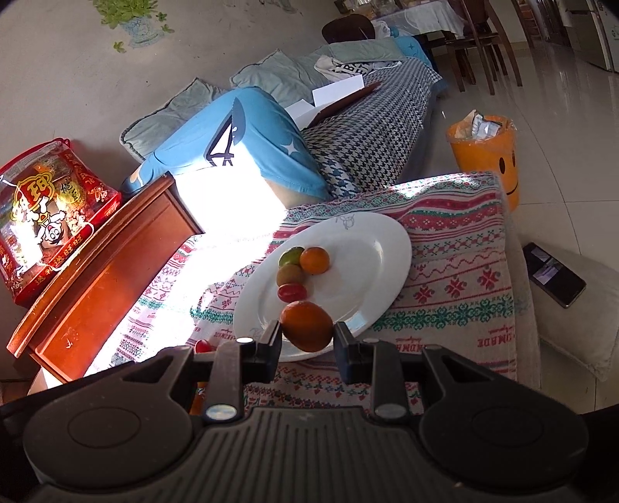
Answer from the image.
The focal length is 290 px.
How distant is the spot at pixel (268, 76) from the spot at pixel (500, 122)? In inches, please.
37.2 in.
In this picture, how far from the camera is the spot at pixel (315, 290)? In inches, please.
11.5 in.
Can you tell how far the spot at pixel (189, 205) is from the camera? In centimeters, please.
59.3 cm.
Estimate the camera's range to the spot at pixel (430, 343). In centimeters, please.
18.7 cm.
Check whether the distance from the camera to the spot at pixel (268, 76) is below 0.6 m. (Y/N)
N.
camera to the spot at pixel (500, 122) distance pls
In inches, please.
21.5 in.
